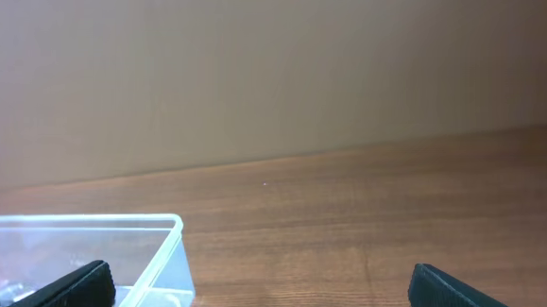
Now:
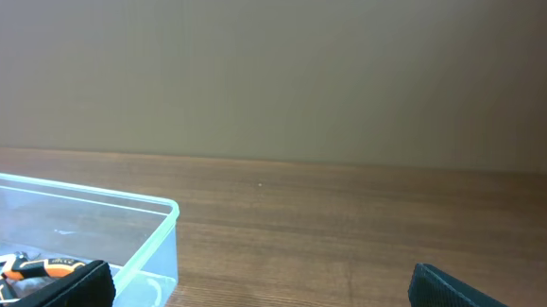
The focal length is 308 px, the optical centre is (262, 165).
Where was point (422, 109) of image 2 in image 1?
[415, 80]
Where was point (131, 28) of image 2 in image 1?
[114, 54]
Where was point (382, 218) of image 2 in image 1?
[390, 197]
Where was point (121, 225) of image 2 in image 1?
[132, 246]
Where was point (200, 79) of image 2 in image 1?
[189, 91]
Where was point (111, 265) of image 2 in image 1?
[130, 287]
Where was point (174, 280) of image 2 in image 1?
[190, 291]
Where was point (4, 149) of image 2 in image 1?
[16, 192]
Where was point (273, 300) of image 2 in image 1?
[291, 296]
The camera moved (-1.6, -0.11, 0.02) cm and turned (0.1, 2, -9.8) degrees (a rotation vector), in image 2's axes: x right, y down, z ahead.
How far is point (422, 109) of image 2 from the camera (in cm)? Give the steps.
In image 1: (415, 80)
Lens distortion: small
Corrected for the turn = (415, 80) rotated by (-0.1, -2, 9.8) degrees = (414, 108)
Parallax in x = 414 − 422 = -8 px, too small to triangulate
Depth ≈ 56.8 cm
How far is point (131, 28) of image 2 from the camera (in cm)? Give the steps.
In image 1: (114, 54)
Lens distortion: small
Corrected for the turn = (114, 54) rotated by (-0.1, -2, 9.8) degrees = (122, 28)
Parallax in x = 122 − 131 = -9 px, too small to triangulate
Depth ≈ 56.2 cm
